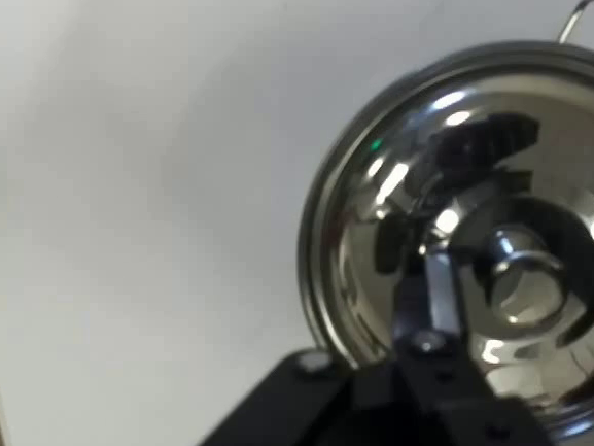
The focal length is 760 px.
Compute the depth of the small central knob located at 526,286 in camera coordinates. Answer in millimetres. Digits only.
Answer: 172
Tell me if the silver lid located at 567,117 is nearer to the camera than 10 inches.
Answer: yes
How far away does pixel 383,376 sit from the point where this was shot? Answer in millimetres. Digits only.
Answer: 125
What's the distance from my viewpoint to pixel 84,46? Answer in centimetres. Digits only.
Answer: 21.3
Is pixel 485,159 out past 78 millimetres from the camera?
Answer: yes
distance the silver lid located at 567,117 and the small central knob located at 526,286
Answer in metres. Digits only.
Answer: 0.041
